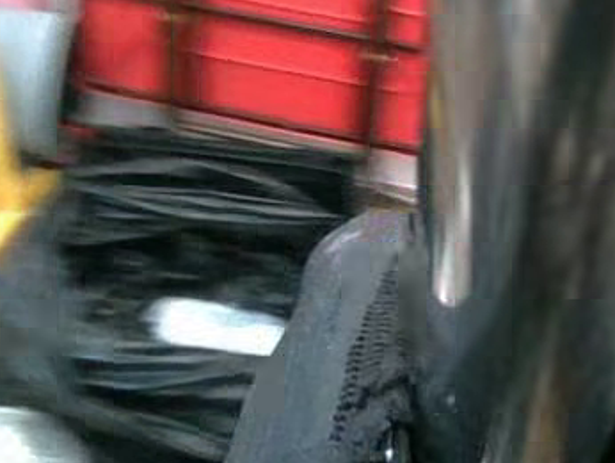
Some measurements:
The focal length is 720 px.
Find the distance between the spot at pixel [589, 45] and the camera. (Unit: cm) Looks like 5.2 centimetres.
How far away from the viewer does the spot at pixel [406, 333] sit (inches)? Somewhere near 2.6 inches.
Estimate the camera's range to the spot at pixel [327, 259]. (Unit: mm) Looks like 77 millimetres.
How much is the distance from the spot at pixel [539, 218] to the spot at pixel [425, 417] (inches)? That's roughly 0.8 inches.
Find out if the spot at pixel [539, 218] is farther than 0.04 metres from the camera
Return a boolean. true
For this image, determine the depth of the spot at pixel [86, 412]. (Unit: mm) 971 millimetres from the camera.
